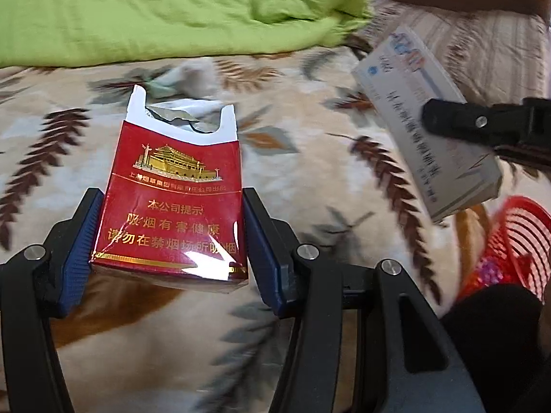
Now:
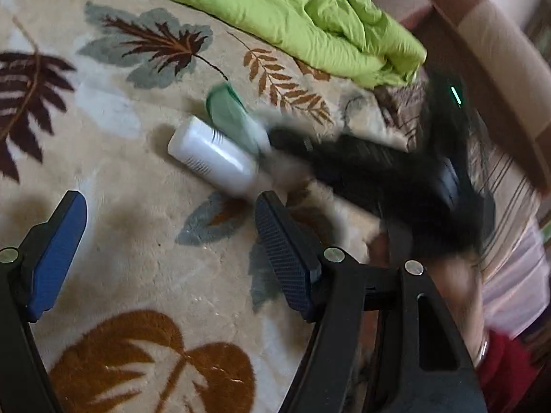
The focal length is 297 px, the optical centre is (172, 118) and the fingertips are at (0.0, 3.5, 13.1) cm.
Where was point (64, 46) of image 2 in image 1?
[80, 103]
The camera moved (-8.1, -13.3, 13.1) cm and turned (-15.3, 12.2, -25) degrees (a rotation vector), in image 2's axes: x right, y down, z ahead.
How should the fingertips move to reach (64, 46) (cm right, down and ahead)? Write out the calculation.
In image 1: (80, 103)
Lens distortion: small
Without the rotation = (80, 103) rotated by (15.3, -12.2, 25) degrees = (34, -43)
Shift in y = -43 - 46 = -89 px
Pixels from centre = -43 - 118 = -161 px
Depth = (focal length · move down - pixels from centre · move ahead) / shift = (297 · (-13.3) - (-161) · 13.1) / (-89) = (-3950.1 - (-2109.1)) / (-89) = -1841 / (-89) = 20.7 cm
Right of the camera ≈ -8.0 cm
Down from the camera ≈ -5.4 cm
Offset = (right, down, depth) - fingertips = (-8.0, -5.4, 20.7) - (0.0, 3.5, 13.1) = (-8.0, -8.9, 7.6) cm
Between the fingers? no
